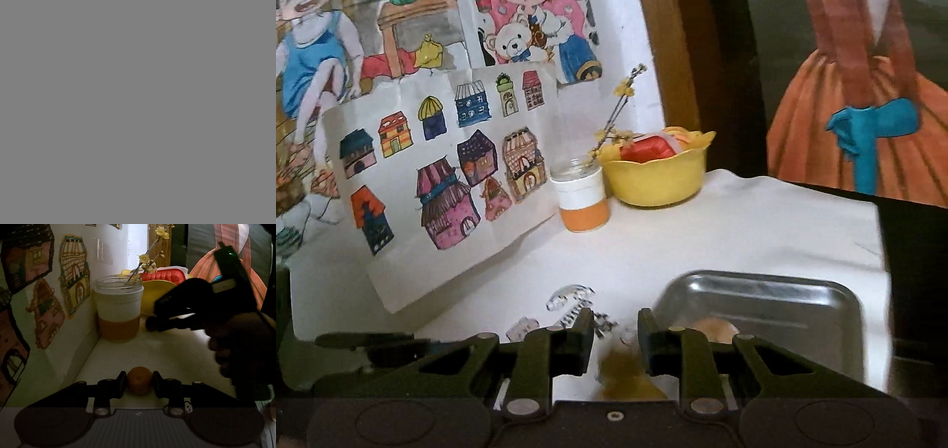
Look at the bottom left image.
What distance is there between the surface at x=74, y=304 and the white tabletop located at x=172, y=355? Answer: 165 mm
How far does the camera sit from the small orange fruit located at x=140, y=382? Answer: 133 mm
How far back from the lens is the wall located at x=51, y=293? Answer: 91 mm
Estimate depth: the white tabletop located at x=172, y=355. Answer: 206 mm
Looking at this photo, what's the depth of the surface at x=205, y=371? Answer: 178 mm
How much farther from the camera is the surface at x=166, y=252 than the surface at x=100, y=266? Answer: 147 mm
